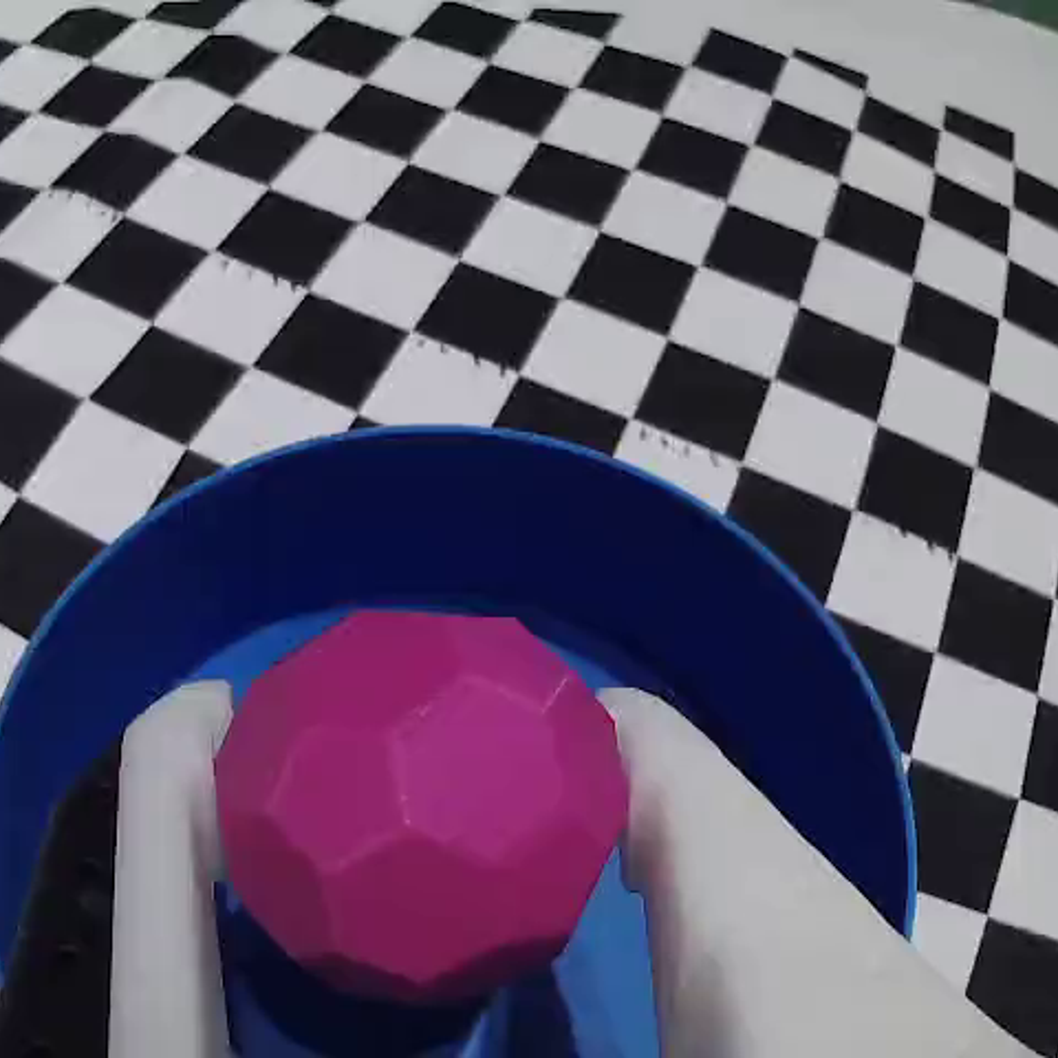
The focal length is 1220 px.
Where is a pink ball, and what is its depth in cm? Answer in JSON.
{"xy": [424, 787], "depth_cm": 9.1}
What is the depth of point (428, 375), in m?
0.197
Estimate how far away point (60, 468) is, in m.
0.179
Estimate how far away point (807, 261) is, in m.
0.222
